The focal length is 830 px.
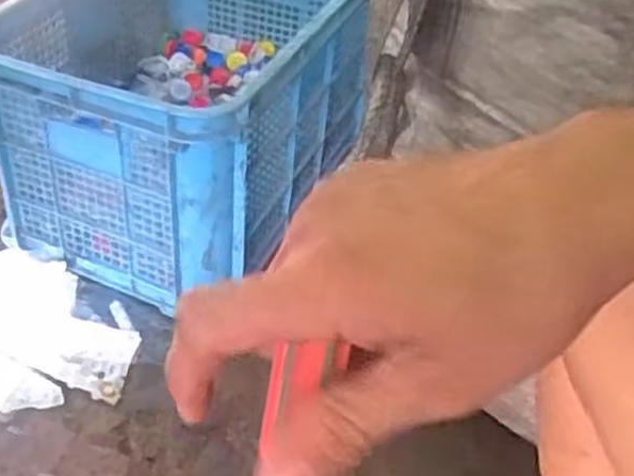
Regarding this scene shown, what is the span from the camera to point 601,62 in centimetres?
60.3

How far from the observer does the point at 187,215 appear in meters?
0.883

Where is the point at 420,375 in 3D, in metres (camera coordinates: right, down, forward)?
(0.028, 0.038, 0.247)

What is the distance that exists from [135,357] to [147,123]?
0.276 metres

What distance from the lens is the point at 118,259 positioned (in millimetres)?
984

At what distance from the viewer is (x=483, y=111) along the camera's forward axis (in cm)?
73.0

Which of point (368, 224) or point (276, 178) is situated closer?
point (368, 224)

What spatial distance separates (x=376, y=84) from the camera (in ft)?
2.497

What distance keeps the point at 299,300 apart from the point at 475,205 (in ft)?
0.190

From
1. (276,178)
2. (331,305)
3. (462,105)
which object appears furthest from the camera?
(276,178)

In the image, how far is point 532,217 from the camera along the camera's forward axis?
0.247 metres

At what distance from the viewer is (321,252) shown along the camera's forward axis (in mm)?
250

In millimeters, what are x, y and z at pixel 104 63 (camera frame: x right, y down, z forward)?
(-301, -248, 1146)

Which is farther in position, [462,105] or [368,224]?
[462,105]

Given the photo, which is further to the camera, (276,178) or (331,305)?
(276,178)

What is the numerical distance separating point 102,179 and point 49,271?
6.85 inches

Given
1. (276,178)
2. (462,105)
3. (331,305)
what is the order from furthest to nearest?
1. (276,178)
2. (462,105)
3. (331,305)

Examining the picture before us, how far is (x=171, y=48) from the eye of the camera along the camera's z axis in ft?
4.131

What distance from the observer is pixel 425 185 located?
0.263 meters

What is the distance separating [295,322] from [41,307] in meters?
0.792

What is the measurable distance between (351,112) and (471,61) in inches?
19.76

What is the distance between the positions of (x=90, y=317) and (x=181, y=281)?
0.138 m

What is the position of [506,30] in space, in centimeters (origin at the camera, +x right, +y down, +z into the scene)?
(14.4, -16.1, 66.7)
